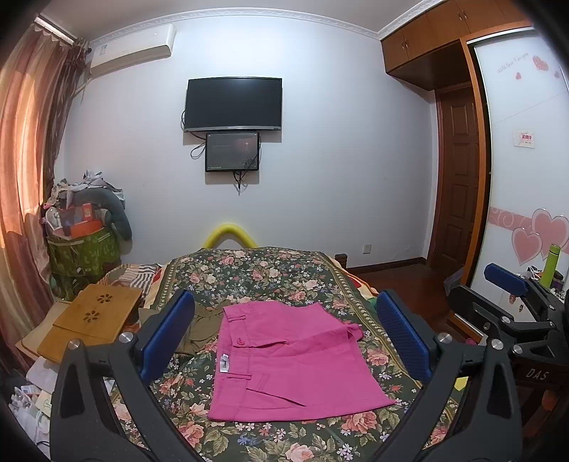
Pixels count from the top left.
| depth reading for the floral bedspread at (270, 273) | 89.9 cm |
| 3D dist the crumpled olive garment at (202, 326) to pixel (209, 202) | 118.1 cm |
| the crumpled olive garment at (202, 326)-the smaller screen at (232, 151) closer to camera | the crumpled olive garment |
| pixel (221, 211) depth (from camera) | 164.9 cm |
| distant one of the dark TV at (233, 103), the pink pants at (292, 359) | the dark TV |
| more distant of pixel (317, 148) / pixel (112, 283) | pixel (317, 148) |
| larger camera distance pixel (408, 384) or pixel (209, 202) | pixel (209, 202) |
